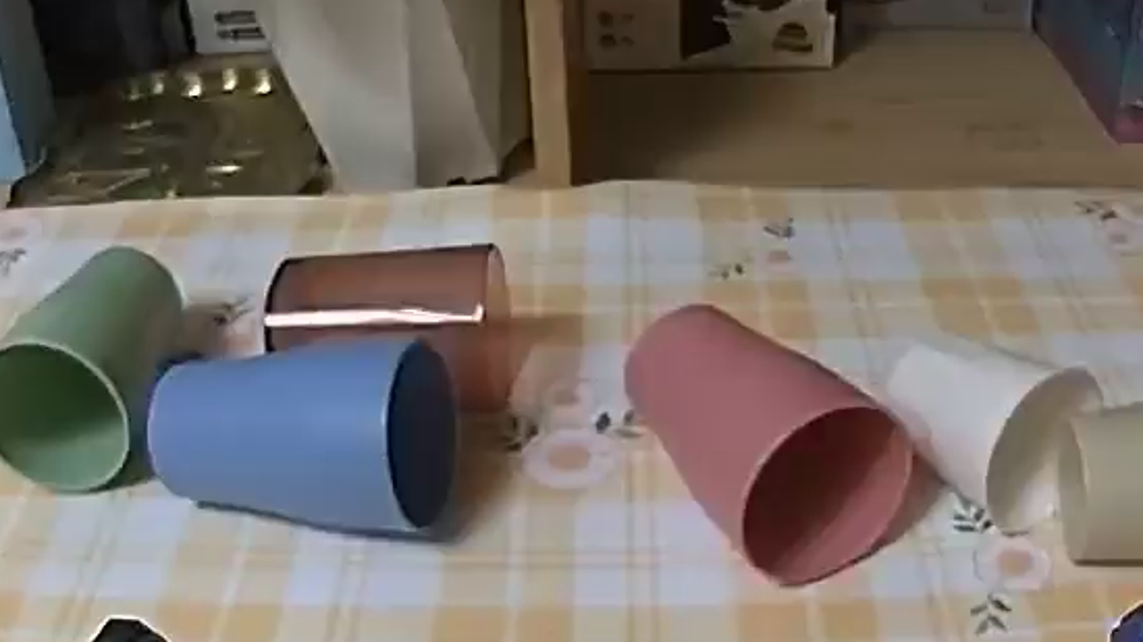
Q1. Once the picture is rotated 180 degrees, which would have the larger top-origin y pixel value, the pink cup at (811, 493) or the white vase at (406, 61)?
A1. the white vase

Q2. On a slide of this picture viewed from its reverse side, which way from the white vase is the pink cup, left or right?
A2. left

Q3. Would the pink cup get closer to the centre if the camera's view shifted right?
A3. yes

